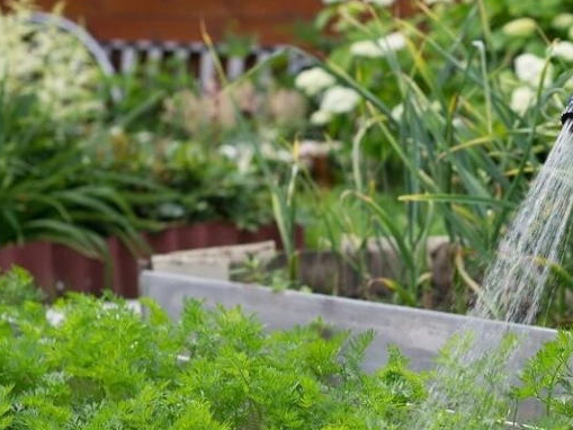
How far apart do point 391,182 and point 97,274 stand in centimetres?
173

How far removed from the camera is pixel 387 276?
6846 mm

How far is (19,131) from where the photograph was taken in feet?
32.3

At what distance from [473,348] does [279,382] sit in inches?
25.6

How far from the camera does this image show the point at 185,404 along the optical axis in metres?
3.85

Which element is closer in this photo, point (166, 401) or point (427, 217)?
point (166, 401)

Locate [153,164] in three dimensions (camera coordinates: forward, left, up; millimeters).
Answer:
(9918, 491, 185)

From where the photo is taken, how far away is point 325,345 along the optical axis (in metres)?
4.30

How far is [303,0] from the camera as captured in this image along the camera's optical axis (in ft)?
49.2

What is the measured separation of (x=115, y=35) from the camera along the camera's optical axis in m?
16.9

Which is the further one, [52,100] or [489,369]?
[52,100]

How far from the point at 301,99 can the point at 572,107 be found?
8494 mm

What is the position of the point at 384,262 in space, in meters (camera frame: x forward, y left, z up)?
(6.78, -0.25, -0.12)

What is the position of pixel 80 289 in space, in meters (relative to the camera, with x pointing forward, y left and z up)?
(9.23, 0.71, -0.26)

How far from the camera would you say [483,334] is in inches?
184

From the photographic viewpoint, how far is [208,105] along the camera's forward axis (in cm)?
1175

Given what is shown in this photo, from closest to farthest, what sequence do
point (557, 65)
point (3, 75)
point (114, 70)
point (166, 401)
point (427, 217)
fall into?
point (166, 401), point (427, 217), point (557, 65), point (3, 75), point (114, 70)

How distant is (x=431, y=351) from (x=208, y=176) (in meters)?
4.42

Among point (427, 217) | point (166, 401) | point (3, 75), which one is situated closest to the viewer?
point (166, 401)

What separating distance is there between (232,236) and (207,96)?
3.22 meters

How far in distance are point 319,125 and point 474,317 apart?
28.0 feet

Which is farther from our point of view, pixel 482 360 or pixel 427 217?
pixel 427 217

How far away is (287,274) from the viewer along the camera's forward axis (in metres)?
6.67
